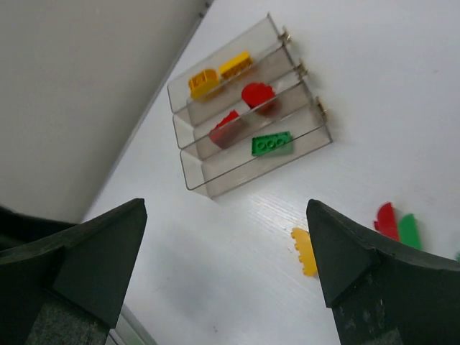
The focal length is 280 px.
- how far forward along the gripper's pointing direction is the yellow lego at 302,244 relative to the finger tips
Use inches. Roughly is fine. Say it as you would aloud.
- Three inches.
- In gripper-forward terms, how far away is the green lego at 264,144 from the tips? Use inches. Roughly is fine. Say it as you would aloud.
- Ten inches.
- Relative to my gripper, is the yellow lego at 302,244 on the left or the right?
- Right.
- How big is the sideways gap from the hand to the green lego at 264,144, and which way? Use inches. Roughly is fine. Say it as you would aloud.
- Right: two inches.
